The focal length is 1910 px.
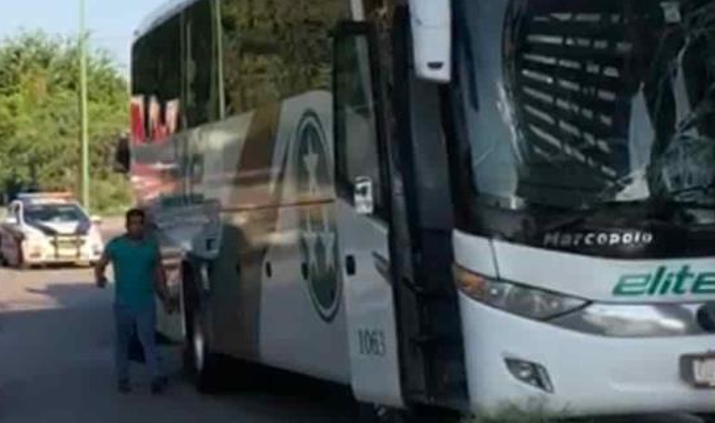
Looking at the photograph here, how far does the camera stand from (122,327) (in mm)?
18740

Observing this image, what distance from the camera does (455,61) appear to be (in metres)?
10.2

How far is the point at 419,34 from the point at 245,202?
622 cm

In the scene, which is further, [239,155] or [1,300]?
[1,300]

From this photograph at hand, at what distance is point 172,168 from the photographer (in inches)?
781

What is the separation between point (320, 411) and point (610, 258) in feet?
23.5

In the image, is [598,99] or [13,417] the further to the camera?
[13,417]

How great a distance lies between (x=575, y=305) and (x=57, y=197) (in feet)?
133

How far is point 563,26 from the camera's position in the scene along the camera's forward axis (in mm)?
10269

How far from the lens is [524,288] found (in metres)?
9.90

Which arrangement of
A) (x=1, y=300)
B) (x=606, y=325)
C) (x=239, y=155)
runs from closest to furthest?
(x=606, y=325) < (x=239, y=155) < (x=1, y=300)

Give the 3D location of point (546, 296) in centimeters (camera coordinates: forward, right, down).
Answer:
(988, 98, 44)

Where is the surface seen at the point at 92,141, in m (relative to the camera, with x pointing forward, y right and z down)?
(79.29, -10.95, -2.91)

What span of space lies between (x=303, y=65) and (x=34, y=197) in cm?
3603

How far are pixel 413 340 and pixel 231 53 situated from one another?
6.02m

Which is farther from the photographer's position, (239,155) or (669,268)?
(239,155)

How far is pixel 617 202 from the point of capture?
10.0m

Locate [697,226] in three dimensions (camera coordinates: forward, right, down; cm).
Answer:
(1005, 180, 8)

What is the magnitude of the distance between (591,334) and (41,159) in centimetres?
7202

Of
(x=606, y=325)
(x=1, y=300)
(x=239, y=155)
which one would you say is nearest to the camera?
(x=606, y=325)

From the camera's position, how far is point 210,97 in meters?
17.3

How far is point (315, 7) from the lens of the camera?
12837mm

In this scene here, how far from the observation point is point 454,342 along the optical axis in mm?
10484
